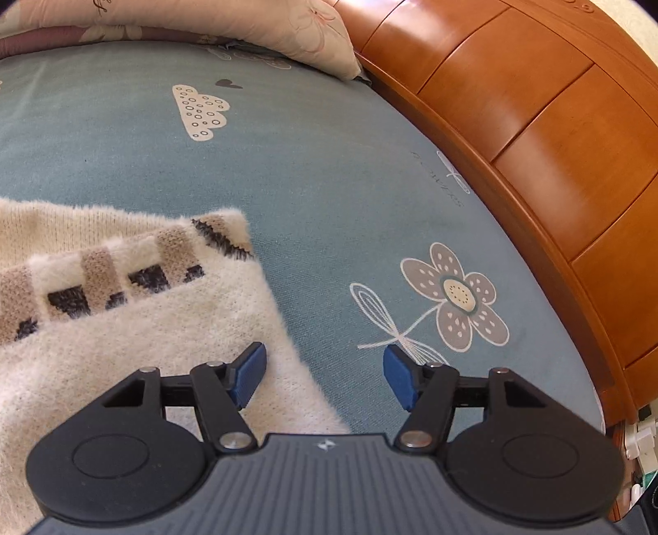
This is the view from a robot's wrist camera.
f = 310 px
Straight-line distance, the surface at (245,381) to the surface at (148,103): 322 mm.
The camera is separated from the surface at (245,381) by 104 mm.
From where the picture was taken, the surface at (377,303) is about 250 mm away.
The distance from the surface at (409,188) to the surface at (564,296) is 374 mm.
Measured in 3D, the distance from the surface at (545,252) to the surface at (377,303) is 442 mm.
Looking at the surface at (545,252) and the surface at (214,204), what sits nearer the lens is the surface at (214,204).
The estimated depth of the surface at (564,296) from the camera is 452 mm.
